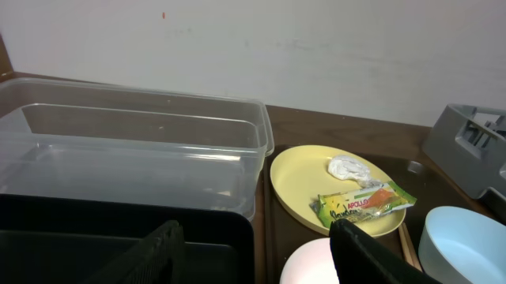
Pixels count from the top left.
what correction lines the end effector up with the white bowl at (307, 264)? horizontal and vertical
right 4.7 centimetres; down 12.6 centimetres
Where is the black tray at (71, 229) left-right relative to the gripper fingers, and how far?
left 18.3 centimetres
How far must the jaws travel forward to reach the level of the black tray at (71, 229)?
11.9 centimetres
